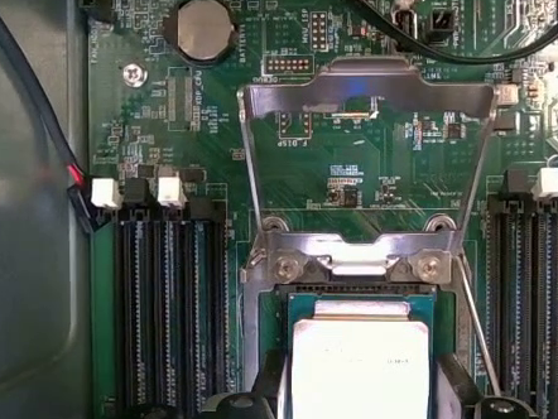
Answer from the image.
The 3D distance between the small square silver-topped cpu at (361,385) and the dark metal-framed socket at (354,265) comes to 0.038 meters.
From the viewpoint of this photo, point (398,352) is 0.140 meters away.
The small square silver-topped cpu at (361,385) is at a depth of 0.141 meters.
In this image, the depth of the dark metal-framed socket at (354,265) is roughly 0.160 meters.
